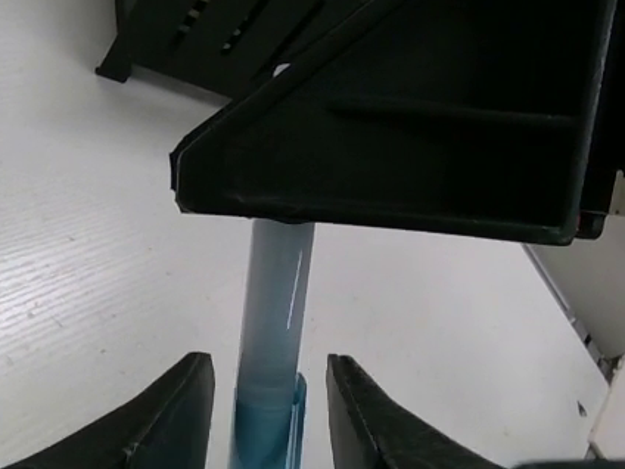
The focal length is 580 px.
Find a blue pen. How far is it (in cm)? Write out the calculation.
Pixel: (264, 443)
Edge pixels: (237, 384), (304, 391)
Apparent size = √((304 − 237)² + (391 − 384)²) = 67 px
True size ≈ 1.7 cm
Depth = focal length × true size / apparent size = 580 × 1.7 / 67 = 14.7 cm
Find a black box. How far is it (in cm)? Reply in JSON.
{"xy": [201, 15], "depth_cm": 33.1}
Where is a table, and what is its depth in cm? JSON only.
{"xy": [81, 279], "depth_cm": 30.1}
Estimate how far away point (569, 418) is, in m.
0.555
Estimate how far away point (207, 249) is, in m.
0.361
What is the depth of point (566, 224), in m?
0.113
